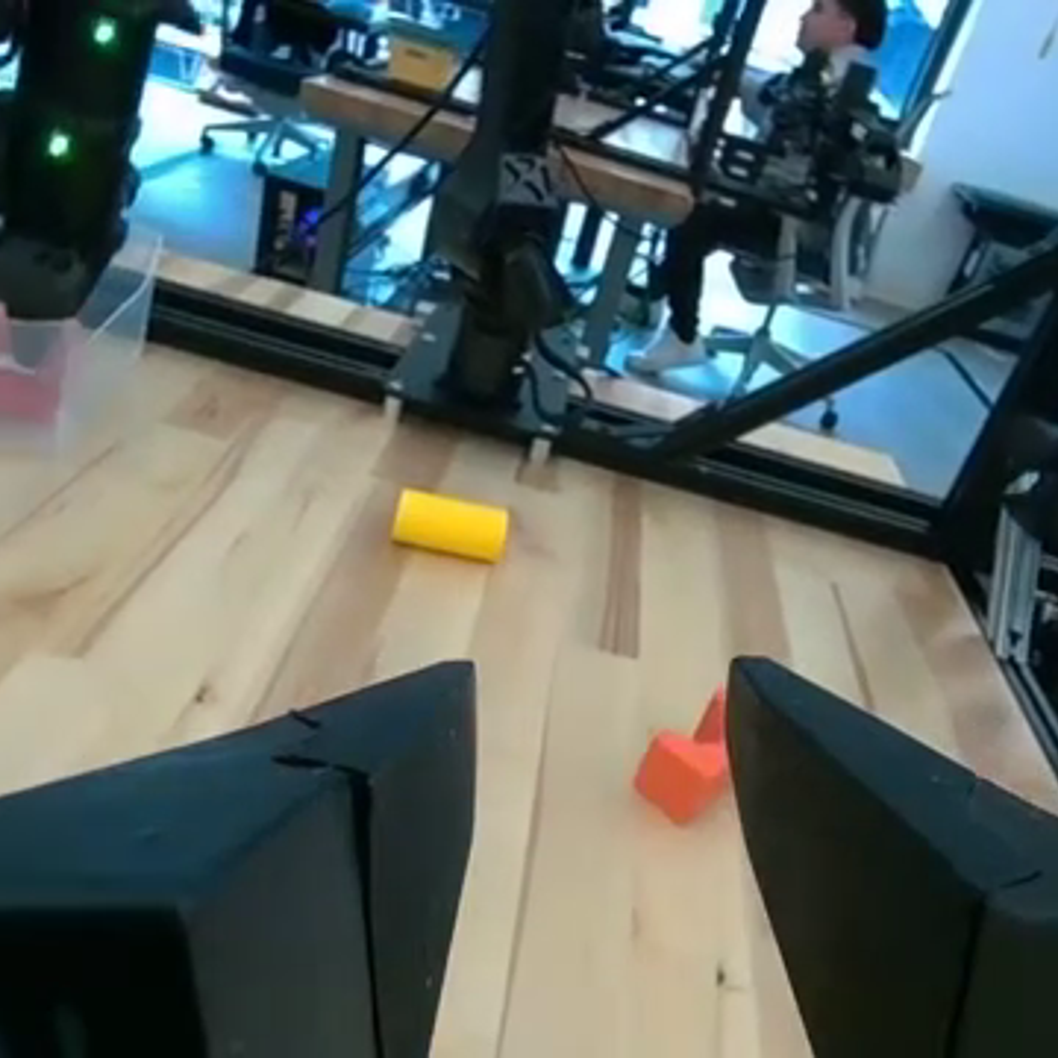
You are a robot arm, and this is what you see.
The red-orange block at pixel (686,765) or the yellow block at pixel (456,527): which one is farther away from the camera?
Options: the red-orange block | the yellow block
the yellow block
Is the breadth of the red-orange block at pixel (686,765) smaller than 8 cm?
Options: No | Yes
Yes
